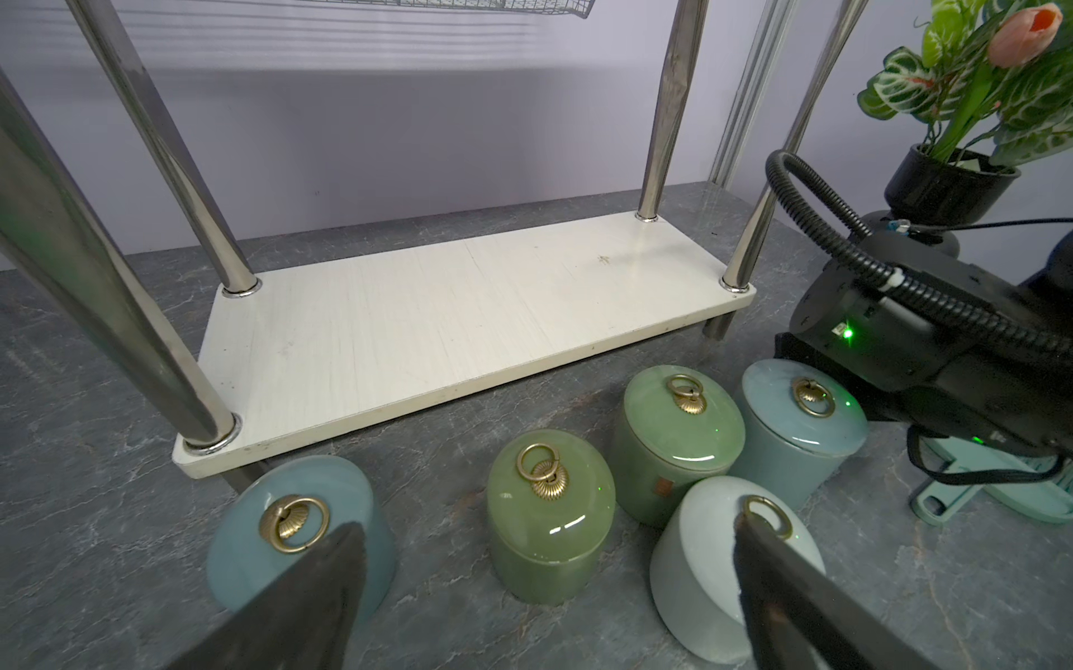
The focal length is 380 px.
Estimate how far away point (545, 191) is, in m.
0.703
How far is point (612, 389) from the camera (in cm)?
37.5
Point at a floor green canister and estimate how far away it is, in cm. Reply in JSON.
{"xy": [549, 480], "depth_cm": 20.6}
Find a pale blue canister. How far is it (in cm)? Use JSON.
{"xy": [806, 424], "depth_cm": 25.5}
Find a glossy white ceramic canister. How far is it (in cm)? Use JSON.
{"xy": [694, 580], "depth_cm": 19.8}
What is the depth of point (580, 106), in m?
0.640
